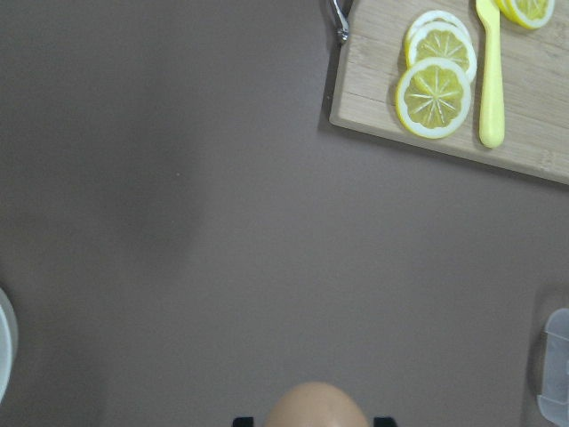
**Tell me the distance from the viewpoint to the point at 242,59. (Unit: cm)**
about 29.4 cm

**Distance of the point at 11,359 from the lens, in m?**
about 0.223 m

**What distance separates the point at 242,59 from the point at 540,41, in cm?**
about 25.1 cm

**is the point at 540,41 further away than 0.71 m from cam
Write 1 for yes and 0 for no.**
0

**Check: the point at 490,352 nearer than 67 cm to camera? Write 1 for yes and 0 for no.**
1

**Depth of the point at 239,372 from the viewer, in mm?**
about 285 mm

